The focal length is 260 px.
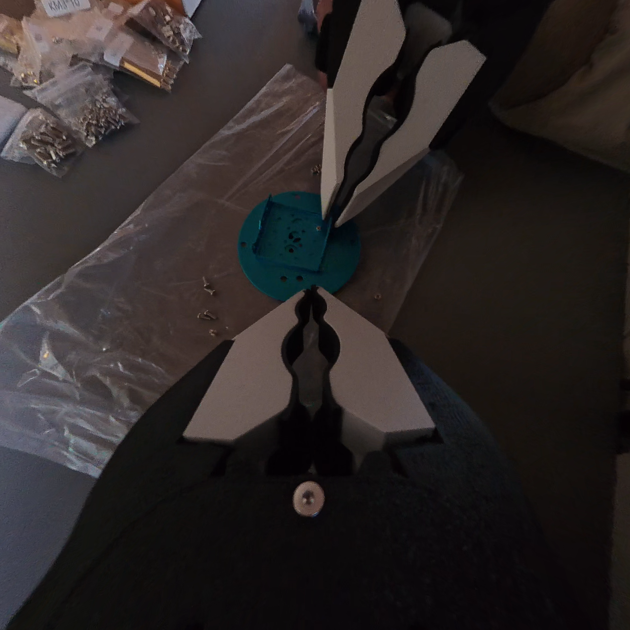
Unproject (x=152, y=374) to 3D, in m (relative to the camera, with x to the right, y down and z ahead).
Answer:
(-0.090, 0.033, 0.147)

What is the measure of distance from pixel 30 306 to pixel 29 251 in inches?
1.52

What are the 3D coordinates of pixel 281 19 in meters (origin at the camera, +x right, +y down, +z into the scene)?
(-0.030, -0.261, 0.233)

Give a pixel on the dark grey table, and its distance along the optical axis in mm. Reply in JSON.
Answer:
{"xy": [511, 272], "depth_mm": 187}

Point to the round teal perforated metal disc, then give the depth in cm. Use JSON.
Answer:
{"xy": [272, 278], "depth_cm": 16.6}

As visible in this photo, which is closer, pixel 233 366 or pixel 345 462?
pixel 233 366

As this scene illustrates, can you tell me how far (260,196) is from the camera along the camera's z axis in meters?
0.18

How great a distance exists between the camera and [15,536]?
123 mm

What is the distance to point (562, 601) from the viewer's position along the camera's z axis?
4.1 cm

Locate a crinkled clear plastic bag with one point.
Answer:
[119,306]

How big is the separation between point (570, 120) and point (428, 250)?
0.492 ft

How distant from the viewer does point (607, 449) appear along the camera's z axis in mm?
161

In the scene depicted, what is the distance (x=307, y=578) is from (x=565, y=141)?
12.73 inches

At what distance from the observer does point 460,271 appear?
184 mm

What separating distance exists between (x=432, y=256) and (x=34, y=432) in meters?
0.25

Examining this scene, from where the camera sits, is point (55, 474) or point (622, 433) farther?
point (622, 433)

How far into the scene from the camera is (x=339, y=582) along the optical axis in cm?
4.0

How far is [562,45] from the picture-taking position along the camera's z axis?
0.17 meters

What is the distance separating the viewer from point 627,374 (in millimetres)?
175
